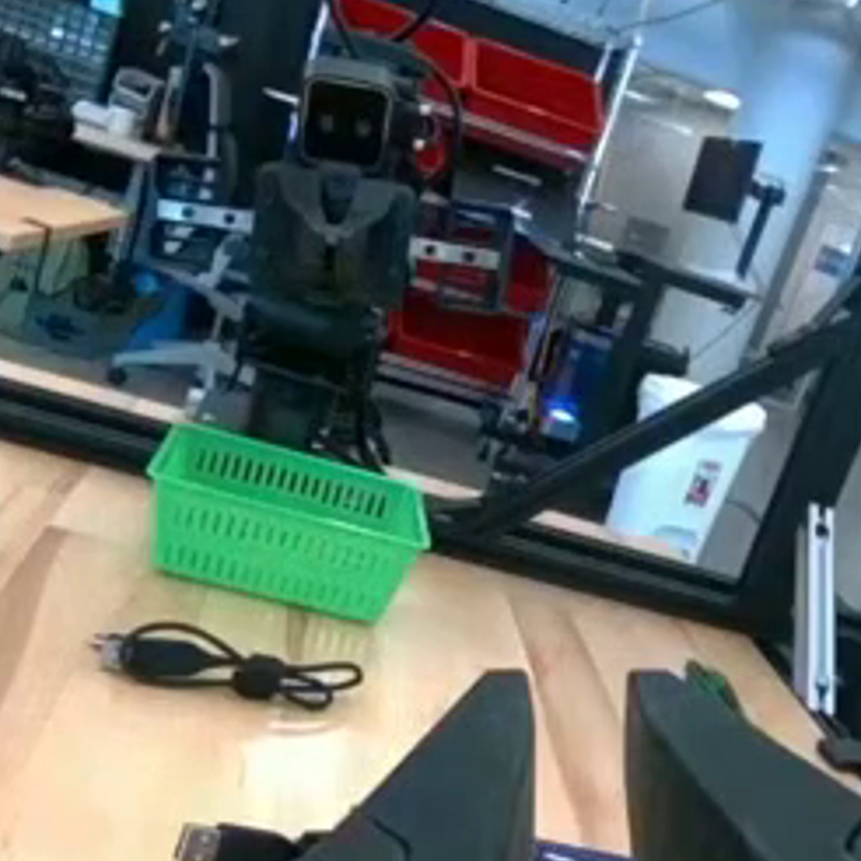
> Judging by the image, how wide do you think the green basket is, in inches? Just the number.
5.3
> Estimate the distance between the camera and the green basket. Answer in inches. Just the number.
22.9
